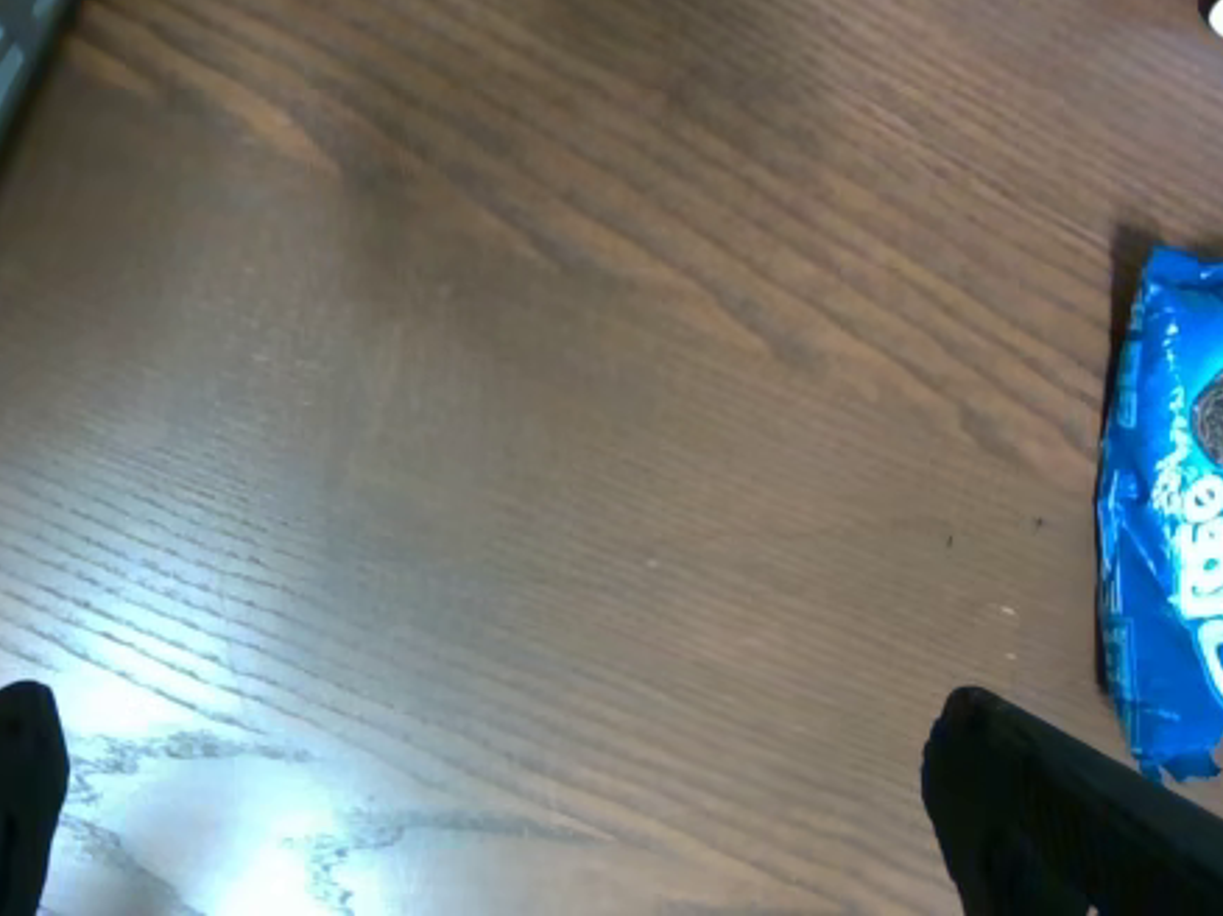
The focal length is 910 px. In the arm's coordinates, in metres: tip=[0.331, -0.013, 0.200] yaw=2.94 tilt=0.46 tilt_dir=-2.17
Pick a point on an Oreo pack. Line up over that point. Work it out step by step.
Oreo pack: at (1182, 473)
Going straight down, the gripper lands at: (365, 498)
Gap right in the image ≈ 0.298 m
Gap up in the image ≈ 0.009 m
Image right, in the arm's axes = (cos(yaw), sin(yaw)) = (cos(2.94), sin(2.94)) = (-0.980, 0.200)
Image up, in the arm's axes = (-sin(yaw), cos(yaw)) = (-0.200, -0.980)
Move = gap right × image right + gap up × image up = 0.298 × (-0.980, 0.200) + 0.009 × (-0.200, -0.980) = (-0.294, 0.051) m
Target = tip + move = (0.331, -0.013) + (-0.294, 0.051) = (0.037, 0.038) m
Distance to move = √((-0.294)² + 0.051²) = 0.298 m
Lined up to begin with (within 0.02 m)? 0.298 ≥ 0.02, so no
